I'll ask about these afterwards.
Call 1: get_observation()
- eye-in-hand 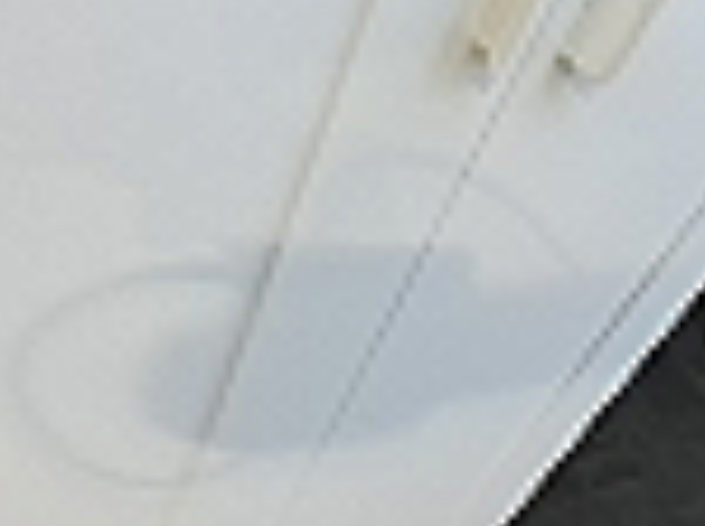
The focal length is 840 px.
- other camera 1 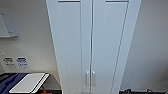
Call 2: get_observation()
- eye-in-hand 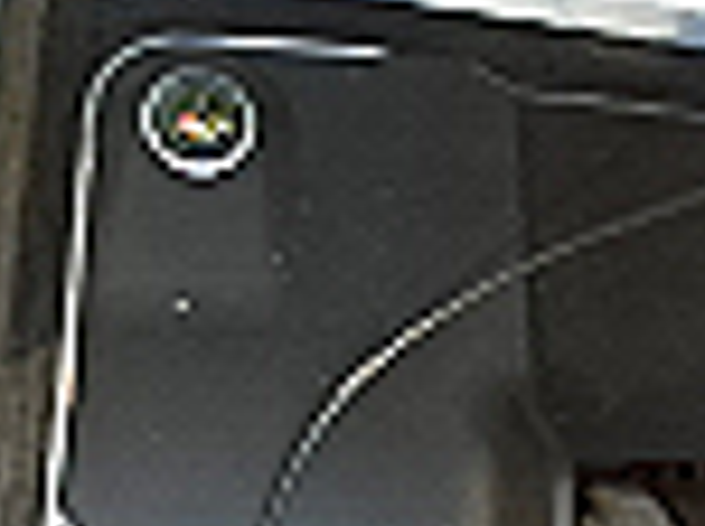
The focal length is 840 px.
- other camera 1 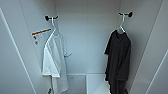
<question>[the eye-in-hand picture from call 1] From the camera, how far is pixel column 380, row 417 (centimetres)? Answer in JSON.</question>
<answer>{"answer_cm": 70.2}</answer>
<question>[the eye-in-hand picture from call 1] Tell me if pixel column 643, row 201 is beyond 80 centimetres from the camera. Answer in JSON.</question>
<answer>{"answer": false}</answer>
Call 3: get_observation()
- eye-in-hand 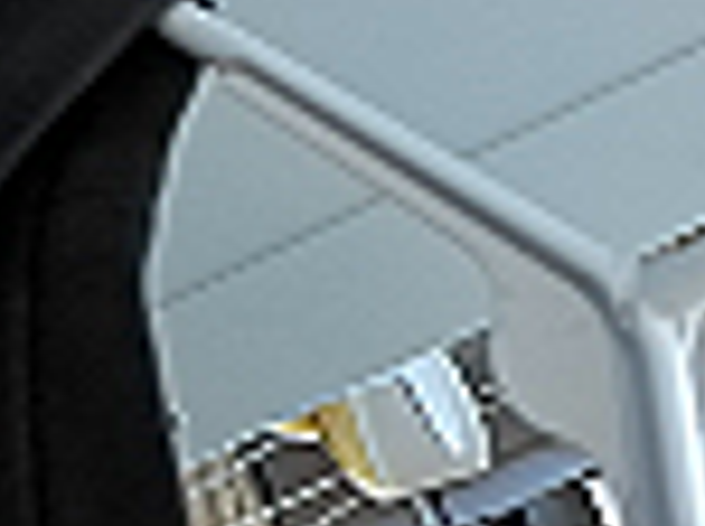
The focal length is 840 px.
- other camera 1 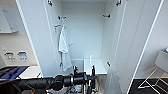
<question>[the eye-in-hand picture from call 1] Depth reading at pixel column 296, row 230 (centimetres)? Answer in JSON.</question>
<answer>{"answer_cm": 48.8}</answer>
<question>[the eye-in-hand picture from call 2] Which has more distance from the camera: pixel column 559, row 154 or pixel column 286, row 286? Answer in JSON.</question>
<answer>{"answer": "pixel column 559, row 154"}</answer>
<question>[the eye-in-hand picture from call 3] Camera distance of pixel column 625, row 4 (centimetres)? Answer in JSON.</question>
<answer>{"answer_cm": 45.7}</answer>
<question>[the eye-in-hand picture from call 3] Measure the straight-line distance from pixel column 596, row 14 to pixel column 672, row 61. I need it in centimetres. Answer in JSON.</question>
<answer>{"answer_cm": 4.9}</answer>
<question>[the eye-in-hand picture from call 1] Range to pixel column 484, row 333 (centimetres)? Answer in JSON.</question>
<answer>{"answer_cm": 67.5}</answer>
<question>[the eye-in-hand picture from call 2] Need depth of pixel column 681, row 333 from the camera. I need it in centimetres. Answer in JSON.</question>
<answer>{"answer_cm": 48.3}</answer>
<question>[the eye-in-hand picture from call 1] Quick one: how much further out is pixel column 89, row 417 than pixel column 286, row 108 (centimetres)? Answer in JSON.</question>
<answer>{"answer_cm": 10.1}</answer>
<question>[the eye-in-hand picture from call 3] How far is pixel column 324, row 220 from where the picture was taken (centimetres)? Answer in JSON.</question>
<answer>{"answer_cm": 48.4}</answer>
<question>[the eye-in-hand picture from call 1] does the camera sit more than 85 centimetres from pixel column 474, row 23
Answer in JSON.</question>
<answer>{"answer": false}</answer>
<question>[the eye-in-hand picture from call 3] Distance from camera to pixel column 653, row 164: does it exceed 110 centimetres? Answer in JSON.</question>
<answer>{"answer": false}</answer>
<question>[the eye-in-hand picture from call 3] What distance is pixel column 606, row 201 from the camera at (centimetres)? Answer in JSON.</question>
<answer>{"answer_cm": 45.8}</answer>
